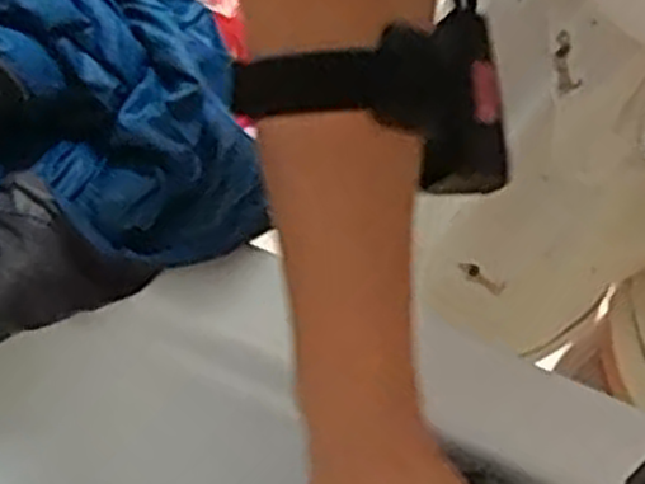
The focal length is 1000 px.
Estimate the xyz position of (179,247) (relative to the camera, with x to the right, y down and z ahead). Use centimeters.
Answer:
(-6.8, 0.2, 47.3)

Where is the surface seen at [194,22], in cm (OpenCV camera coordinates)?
(-7.5, -12.8, 58.3)

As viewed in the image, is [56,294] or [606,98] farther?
[56,294]

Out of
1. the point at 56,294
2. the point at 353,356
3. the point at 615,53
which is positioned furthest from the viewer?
the point at 56,294

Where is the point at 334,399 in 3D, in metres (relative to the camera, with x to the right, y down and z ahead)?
(0.004, 0.056, 0.355)

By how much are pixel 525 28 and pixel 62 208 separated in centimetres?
22.6

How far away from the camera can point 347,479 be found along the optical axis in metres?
0.349

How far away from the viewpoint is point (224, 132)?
0.512 metres

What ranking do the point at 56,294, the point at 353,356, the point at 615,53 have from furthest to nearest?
the point at 56,294
the point at 615,53
the point at 353,356

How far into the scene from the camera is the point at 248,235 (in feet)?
1.607

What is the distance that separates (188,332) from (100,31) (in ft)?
0.498

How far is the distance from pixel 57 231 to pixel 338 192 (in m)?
0.167

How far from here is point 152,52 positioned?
1.594 ft

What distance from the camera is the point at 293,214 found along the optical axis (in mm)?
364

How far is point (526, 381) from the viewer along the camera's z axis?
51.6cm

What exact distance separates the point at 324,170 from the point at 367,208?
21mm

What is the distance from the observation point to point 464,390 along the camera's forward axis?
0.513 m

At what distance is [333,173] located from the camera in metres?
0.360

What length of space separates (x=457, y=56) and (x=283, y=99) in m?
0.070

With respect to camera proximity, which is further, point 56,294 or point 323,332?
point 56,294

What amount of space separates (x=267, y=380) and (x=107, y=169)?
130 millimetres

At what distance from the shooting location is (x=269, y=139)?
0.365 meters
